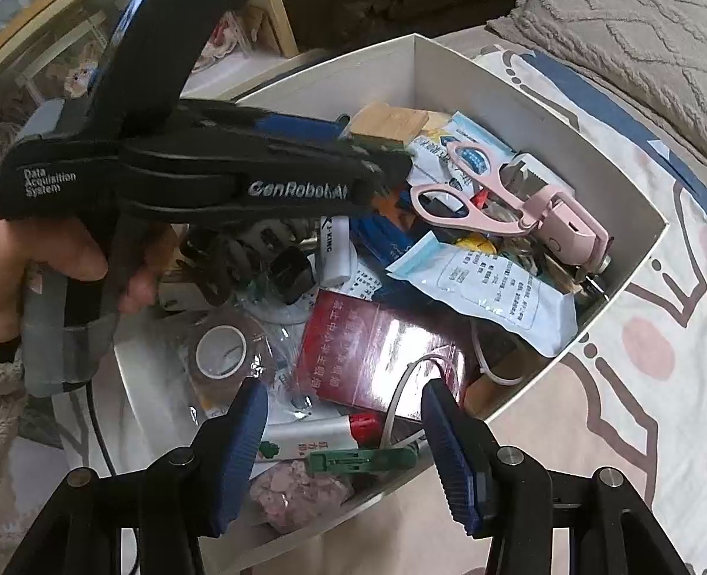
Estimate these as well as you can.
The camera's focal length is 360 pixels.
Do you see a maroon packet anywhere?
Yes.

